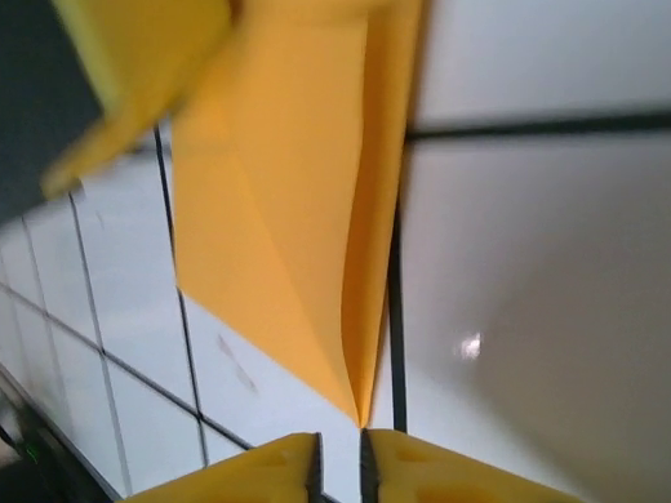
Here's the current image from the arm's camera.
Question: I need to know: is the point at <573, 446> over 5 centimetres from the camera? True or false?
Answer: true

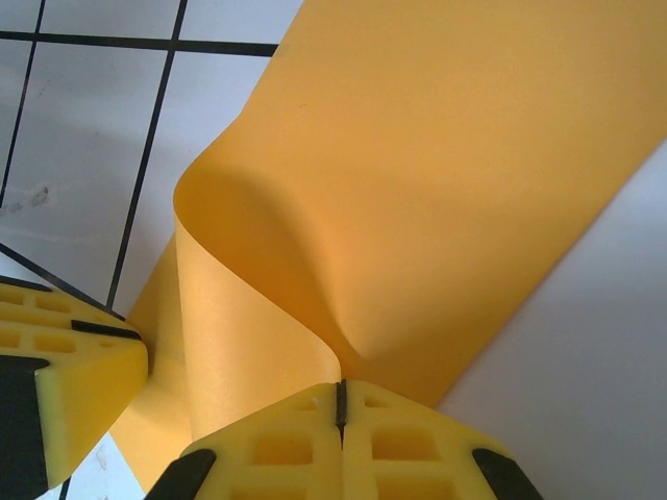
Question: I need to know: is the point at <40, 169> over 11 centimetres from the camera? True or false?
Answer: true

